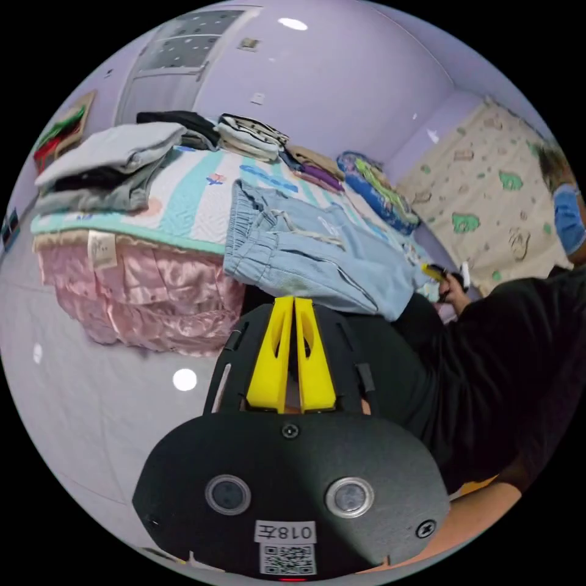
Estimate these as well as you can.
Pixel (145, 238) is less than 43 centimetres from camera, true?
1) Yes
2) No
1)
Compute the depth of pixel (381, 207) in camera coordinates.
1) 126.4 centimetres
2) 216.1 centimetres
1)
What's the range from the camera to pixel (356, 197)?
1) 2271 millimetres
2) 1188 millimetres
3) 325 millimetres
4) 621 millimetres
2)
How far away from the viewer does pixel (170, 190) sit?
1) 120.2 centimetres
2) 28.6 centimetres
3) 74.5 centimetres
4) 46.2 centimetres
2)
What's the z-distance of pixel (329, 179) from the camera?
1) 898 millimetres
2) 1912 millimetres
1)
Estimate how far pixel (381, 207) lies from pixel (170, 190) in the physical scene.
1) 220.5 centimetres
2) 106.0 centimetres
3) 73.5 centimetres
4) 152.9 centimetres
4)
